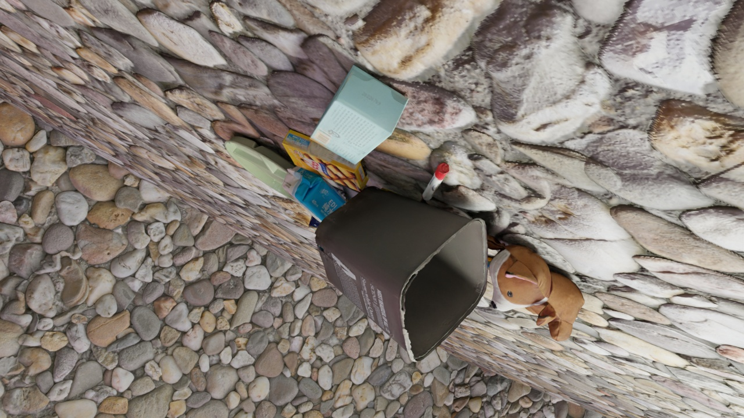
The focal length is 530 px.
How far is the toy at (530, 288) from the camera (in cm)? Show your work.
Edges: (489, 264), (579, 312)
Actual size ≈ 17.0 cm
Size in the image = √((579 - 489)² + (312 - 264)²) = 102 px
Depth = focal length · actual size / size in the image = 530 · 17.0 / 102 = 88.3 cm
